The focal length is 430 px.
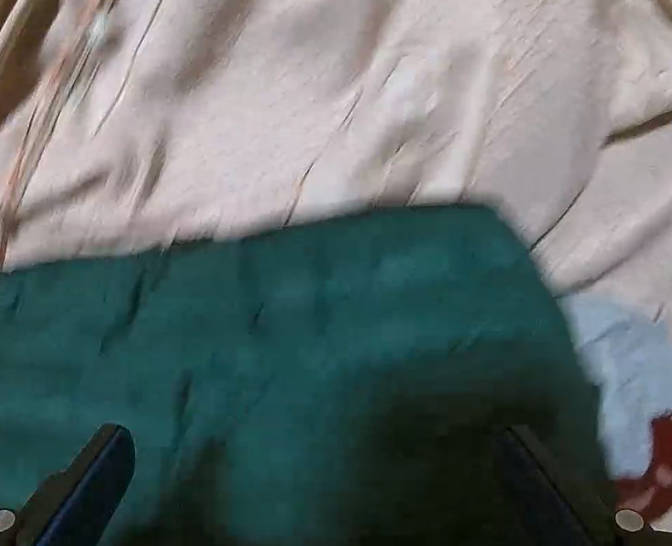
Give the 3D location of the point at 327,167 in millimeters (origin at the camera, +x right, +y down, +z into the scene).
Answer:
(-5, -69, 273)

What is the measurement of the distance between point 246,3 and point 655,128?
1.052ft

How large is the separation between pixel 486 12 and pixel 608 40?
0.089m

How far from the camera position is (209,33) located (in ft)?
0.927

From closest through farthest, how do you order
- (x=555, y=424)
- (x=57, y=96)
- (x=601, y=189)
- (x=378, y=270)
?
(x=555, y=424) < (x=378, y=270) < (x=601, y=189) < (x=57, y=96)

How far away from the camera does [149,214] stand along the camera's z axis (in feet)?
0.972

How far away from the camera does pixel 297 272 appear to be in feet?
0.690

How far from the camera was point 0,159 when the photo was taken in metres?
0.301

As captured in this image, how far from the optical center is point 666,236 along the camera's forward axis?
234mm

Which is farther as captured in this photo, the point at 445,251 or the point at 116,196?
the point at 116,196

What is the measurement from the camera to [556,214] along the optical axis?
25.9 cm

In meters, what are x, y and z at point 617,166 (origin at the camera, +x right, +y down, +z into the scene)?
(0.198, -0.078, 0.247)

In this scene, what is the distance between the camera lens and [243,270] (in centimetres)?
21.8

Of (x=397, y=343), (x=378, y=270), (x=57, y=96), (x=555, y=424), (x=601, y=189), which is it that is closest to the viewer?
(x=555, y=424)

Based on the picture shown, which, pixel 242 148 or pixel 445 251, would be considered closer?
pixel 445 251

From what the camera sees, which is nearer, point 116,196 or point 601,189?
point 601,189

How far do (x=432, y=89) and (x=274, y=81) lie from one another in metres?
0.113

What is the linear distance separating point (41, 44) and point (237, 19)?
0.651 feet

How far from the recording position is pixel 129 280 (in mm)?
219

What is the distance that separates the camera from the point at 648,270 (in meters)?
0.244

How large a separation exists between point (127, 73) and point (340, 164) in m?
0.192

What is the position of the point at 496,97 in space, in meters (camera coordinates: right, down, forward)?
(0.103, -0.112, 0.244)

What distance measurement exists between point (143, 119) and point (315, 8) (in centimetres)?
15.5
